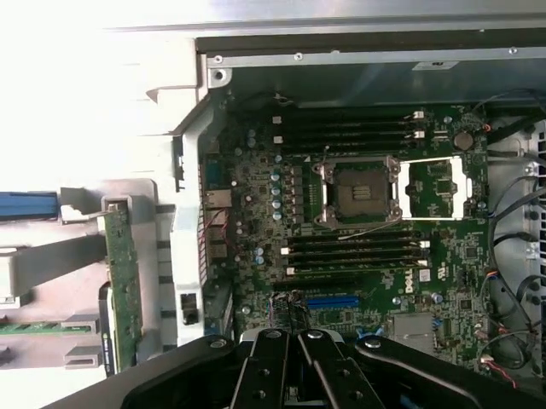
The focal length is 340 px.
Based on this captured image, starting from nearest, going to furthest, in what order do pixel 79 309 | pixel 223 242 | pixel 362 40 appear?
pixel 362 40, pixel 223 242, pixel 79 309

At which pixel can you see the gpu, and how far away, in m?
(124, 288), 0.314 m

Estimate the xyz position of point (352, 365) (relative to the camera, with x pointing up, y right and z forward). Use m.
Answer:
(-0.041, 0.021, 0.088)

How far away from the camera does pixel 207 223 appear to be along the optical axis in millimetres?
330

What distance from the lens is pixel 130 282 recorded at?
334mm

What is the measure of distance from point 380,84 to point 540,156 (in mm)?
227

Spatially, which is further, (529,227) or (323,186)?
(529,227)

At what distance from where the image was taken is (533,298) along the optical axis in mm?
374

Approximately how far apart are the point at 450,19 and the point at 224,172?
30.4 cm

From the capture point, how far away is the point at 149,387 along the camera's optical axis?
0.079 m

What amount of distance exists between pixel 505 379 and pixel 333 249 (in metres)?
0.239

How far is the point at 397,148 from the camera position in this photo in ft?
1.180

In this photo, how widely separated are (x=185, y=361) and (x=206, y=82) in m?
0.168

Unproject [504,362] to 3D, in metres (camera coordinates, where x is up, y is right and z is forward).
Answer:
(-0.173, 0.261, 0.373)

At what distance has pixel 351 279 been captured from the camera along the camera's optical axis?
1.192 ft

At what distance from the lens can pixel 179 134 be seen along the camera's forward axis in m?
0.221

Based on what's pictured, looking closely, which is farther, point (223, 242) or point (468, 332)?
point (468, 332)

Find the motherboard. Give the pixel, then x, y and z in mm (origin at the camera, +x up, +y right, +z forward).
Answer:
[357,247], at (-42, 92, 361)

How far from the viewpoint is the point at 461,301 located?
0.370 meters
